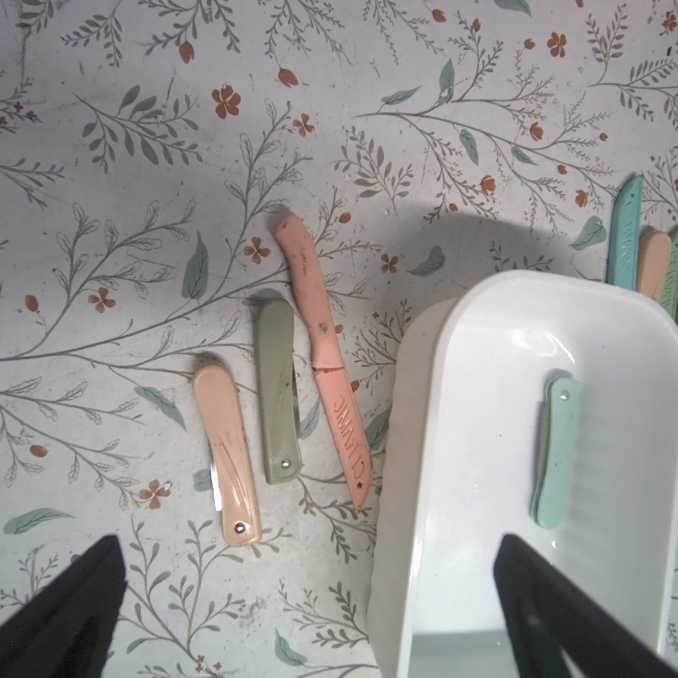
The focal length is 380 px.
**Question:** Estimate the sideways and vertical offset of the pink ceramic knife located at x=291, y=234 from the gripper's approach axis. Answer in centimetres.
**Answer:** left 0.9 cm and up 3.9 cm

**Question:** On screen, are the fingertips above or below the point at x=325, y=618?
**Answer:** above

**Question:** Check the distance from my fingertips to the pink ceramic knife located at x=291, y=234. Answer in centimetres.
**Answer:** ~16.3 cm

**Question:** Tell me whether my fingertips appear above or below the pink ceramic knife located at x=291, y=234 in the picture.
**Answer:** below

